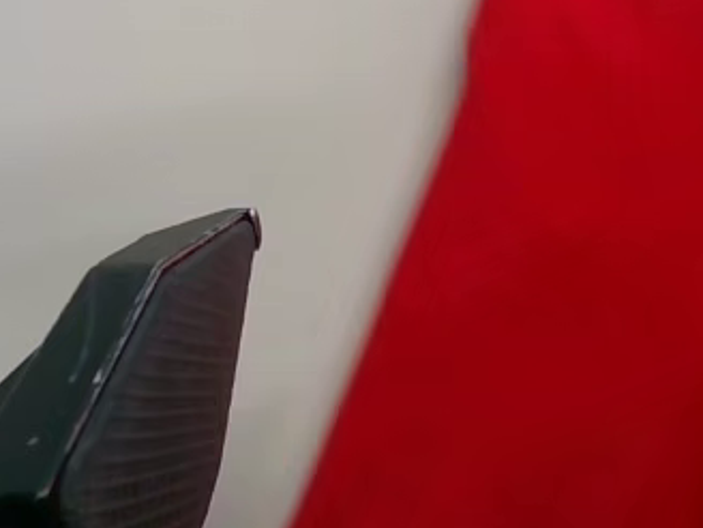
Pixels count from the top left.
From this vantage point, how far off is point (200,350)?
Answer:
83 mm.
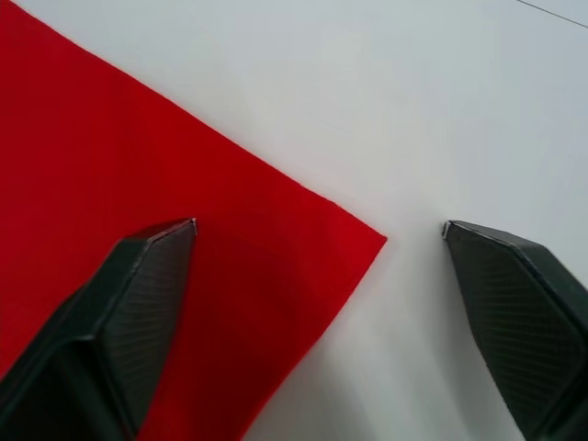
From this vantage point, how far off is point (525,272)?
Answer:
65 mm.
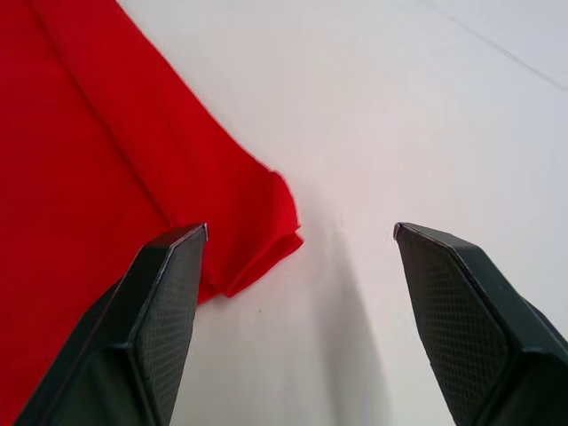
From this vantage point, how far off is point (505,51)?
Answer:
214 mm.
